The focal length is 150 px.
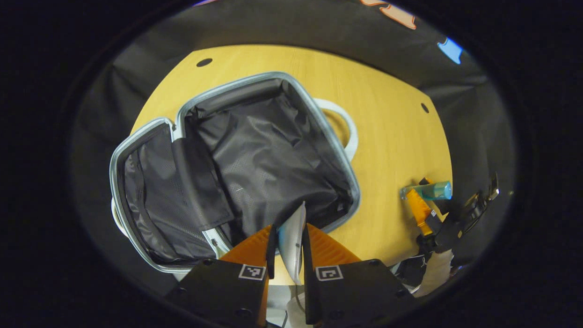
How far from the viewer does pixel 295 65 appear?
34.2cm

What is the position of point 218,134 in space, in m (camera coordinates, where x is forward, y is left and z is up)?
(0.250, 0.136, 0.063)

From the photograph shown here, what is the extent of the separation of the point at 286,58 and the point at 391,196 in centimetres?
52.3

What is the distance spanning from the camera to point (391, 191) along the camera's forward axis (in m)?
0.30

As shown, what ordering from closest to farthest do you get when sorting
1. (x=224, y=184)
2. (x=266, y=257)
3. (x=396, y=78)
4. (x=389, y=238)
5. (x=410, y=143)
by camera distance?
(x=266, y=257) < (x=224, y=184) < (x=389, y=238) < (x=410, y=143) < (x=396, y=78)

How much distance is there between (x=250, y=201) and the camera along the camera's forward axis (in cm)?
22.9

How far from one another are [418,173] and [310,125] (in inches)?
14.30

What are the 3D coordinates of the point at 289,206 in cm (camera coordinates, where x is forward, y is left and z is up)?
(23.2, 0.3, -7.7)

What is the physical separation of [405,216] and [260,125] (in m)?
0.43

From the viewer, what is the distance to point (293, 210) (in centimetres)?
23.1

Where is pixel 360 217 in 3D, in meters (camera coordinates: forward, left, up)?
(0.273, -0.147, -0.129)

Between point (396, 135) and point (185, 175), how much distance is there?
0.48 meters

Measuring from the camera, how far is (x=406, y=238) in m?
0.27

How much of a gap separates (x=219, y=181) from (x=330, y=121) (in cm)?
26.2

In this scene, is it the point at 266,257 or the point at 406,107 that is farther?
the point at 406,107

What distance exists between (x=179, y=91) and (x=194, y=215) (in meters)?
0.38

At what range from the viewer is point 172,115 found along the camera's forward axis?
0.876ft

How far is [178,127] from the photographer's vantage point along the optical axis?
18.2 cm

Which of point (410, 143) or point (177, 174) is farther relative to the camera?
point (410, 143)

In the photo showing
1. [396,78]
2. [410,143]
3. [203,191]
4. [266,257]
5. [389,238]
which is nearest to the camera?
[266,257]

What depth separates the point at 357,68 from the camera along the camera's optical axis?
1.245 feet

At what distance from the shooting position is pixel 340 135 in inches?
12.10

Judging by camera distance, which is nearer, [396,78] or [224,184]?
[224,184]
